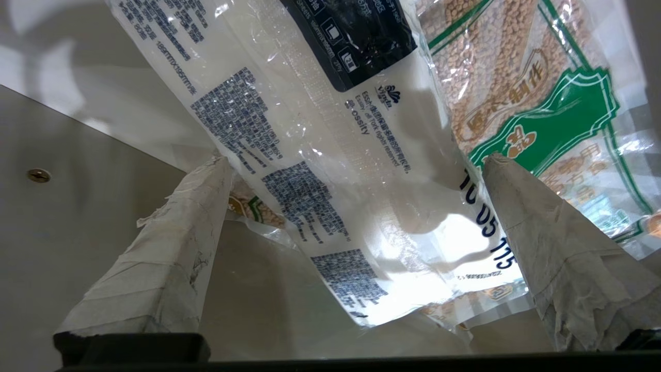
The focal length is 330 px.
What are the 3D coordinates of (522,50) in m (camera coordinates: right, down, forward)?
(0.090, -0.065, 0.158)

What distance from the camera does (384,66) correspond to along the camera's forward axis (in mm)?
108

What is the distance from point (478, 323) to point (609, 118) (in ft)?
0.650

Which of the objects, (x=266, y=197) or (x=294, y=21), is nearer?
(x=294, y=21)

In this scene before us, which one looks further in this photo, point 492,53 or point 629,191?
point 629,191

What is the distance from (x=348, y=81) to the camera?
0.112 metres

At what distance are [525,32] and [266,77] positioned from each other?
12.3 centimetres

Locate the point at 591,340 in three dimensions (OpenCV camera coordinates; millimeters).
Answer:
(54, 33, 69)

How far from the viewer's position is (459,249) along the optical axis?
13.9 centimetres

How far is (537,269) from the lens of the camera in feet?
0.283

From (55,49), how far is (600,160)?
12.73 inches

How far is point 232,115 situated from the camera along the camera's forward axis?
0.131 m

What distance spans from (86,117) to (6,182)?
46 mm

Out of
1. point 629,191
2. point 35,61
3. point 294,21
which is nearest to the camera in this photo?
point 294,21

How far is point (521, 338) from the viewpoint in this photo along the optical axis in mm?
310

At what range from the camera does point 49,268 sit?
13.3 centimetres

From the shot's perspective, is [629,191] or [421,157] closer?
[421,157]

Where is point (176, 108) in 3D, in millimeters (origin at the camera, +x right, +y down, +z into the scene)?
(-81, -39, 169)

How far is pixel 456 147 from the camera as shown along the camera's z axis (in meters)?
0.121

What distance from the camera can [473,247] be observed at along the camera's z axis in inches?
5.41

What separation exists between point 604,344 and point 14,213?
0.196 metres

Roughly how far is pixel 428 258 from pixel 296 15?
0.107 metres

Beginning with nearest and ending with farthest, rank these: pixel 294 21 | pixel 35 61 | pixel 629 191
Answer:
pixel 294 21, pixel 35 61, pixel 629 191
